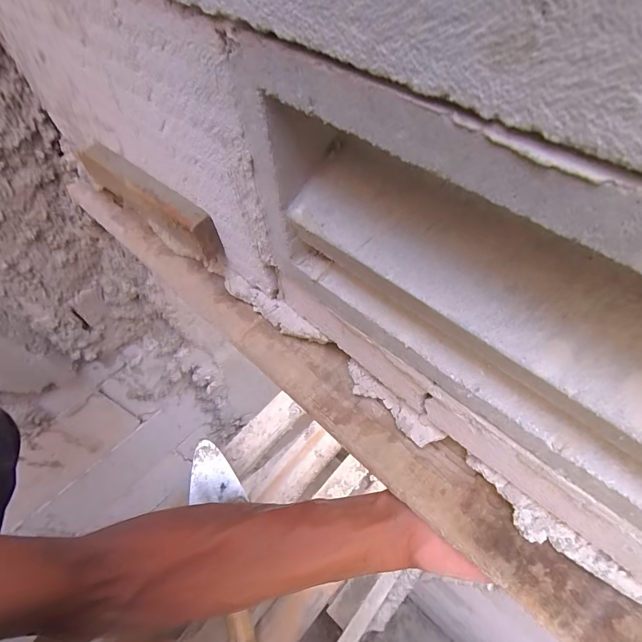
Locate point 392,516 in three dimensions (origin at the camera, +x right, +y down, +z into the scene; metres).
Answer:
(0.059, 0.160, 0.289)

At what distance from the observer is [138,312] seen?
0.703 metres

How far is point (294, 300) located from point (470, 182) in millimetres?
210

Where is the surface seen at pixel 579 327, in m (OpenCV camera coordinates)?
(0.113, 0.003, 0.156)

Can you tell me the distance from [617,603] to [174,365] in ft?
2.756

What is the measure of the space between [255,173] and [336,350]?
17.2 cm

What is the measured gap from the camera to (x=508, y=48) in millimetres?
95

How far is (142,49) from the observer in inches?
9.04

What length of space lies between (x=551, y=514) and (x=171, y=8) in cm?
35.3

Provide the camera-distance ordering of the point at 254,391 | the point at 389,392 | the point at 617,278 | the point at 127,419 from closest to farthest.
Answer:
1. the point at 617,278
2. the point at 389,392
3. the point at 127,419
4. the point at 254,391

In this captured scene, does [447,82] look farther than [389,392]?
No

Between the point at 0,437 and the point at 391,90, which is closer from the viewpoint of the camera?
the point at 391,90

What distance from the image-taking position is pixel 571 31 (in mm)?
84

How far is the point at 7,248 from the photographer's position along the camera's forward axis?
1.709ft

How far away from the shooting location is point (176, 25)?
0.635ft

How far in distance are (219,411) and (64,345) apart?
542 mm

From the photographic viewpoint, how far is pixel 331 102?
150 millimetres

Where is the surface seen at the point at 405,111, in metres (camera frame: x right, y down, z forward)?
(0.029, -0.070, 0.128)

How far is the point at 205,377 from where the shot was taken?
0.961 m

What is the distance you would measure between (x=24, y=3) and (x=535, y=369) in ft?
1.445

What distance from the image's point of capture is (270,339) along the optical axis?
0.355 meters

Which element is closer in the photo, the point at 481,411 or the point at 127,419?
the point at 481,411

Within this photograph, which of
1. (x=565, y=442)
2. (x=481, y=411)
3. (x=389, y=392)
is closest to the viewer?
(x=565, y=442)
